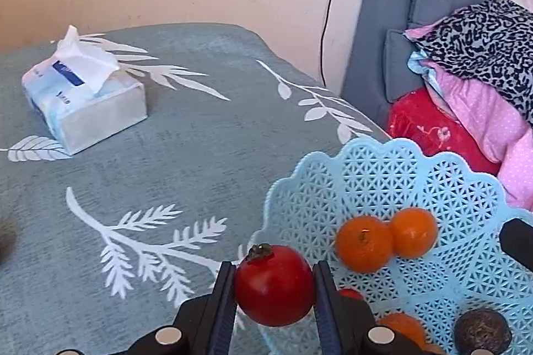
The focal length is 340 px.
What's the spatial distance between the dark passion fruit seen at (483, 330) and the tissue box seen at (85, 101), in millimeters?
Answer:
344 mm
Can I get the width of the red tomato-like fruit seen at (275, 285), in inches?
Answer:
1.1 in
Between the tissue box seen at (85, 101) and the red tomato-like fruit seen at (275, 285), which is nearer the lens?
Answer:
The red tomato-like fruit
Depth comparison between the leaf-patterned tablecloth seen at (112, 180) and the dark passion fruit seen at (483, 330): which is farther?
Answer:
The leaf-patterned tablecloth
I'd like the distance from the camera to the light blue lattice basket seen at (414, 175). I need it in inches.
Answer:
9.9 in
